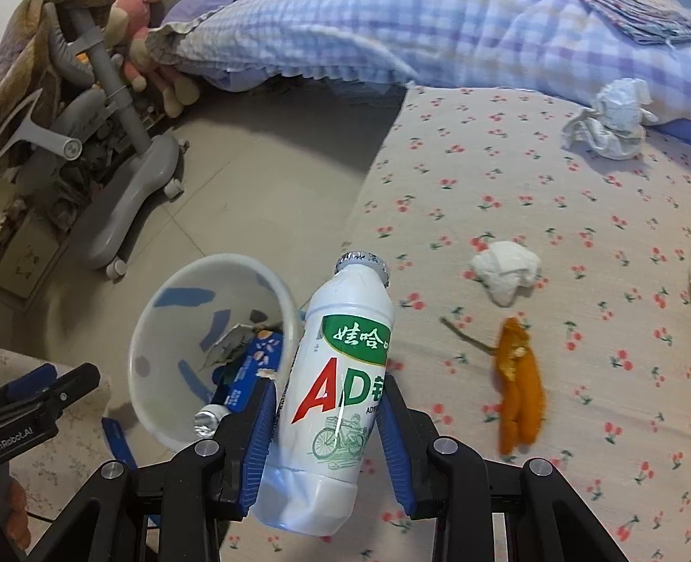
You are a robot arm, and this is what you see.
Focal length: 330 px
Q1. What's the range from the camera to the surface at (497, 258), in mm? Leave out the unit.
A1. 183

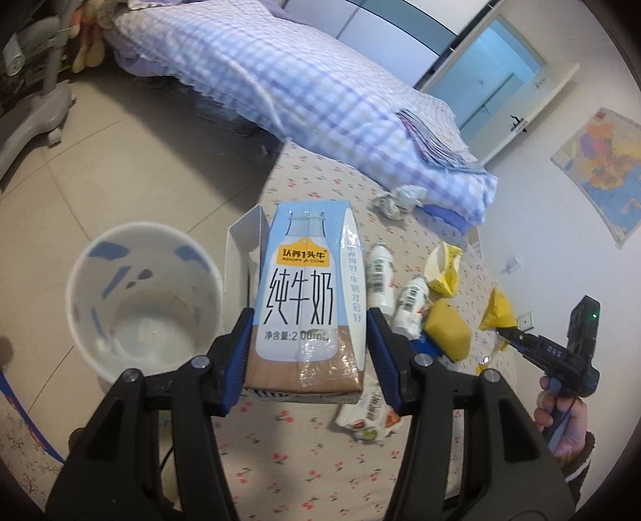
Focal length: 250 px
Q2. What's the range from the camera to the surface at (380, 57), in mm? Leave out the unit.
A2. 1646

